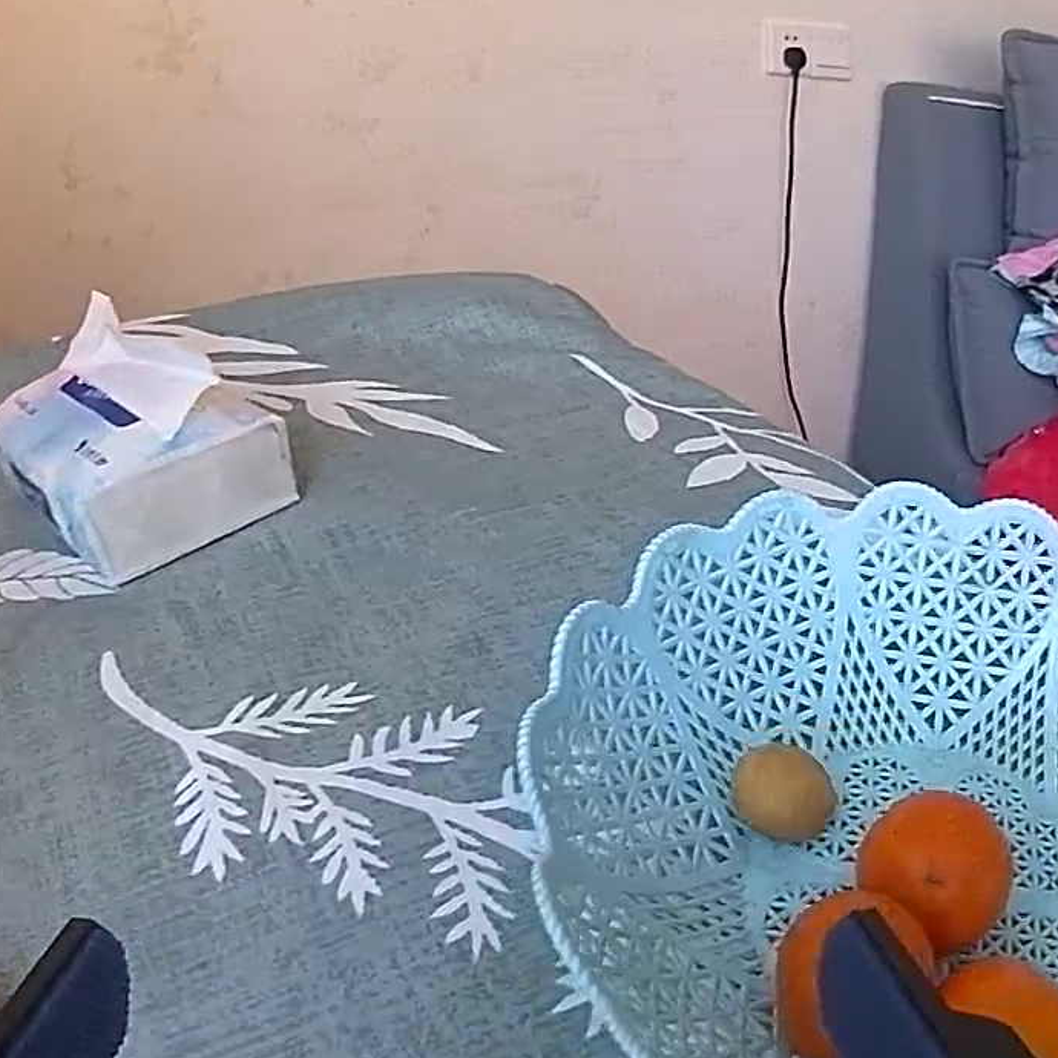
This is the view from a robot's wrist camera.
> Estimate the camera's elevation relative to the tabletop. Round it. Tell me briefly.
The camera is at 20 cm.
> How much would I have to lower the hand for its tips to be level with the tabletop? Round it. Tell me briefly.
The tips are 8 cm up.
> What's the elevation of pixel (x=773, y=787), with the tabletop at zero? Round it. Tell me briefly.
Its height is 2 cm.
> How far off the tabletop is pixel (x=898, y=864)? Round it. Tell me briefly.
It's 3 cm up.
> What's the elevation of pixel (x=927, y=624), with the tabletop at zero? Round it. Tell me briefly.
It's 3 cm up.
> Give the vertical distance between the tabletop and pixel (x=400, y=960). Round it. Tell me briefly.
Its height is 0 cm.
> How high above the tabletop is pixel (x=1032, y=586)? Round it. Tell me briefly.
It's 5 cm up.
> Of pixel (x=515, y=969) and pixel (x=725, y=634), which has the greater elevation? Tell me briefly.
It's pixel (x=725, y=634).
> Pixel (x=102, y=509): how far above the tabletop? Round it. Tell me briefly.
Its height is 3 cm.
